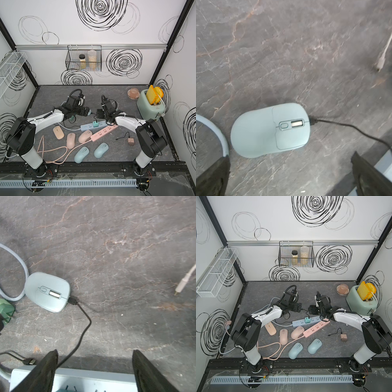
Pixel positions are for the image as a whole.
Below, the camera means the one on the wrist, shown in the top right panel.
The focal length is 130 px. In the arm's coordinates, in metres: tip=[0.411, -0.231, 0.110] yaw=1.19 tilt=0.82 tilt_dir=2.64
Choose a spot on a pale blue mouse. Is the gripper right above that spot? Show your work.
Pale blue mouse: at (266, 130)
Going straight down, the gripper lands at: (282, 152)
Error right in the image ≈ -0.021 m
Error up in the image ≈ 0.025 m
Image right, in the arm's axes = (cos(yaw), sin(yaw)) = (cos(1.19), sin(1.19)) = (0.372, 0.928)
Image up, in the arm's axes = (-sin(yaw), cos(yaw)) = (-0.928, 0.372)
Move = error right × image right + error up × image up = -0.021 × (0.372, 0.928) + 0.025 × (-0.928, 0.372) = (-0.031, -0.010) m
Target = tip + move = (0.411, -0.231) + (-0.031, -0.010) = (0.380, -0.241) m
Length of the move = √((-0.031)² + (-0.010)²) = 0.033 m
Lined up (within 0.02 m)? 0.033 ≥ 0.02, so no
